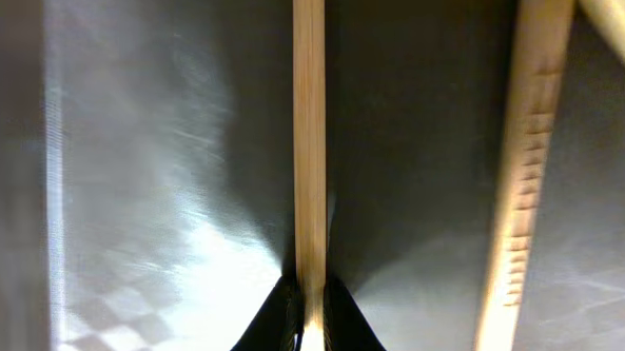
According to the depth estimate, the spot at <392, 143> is 7 centimeters from the camera.
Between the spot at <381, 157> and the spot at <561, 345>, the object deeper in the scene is the spot at <561, 345>.
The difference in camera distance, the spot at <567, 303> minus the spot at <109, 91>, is 2 centimeters.
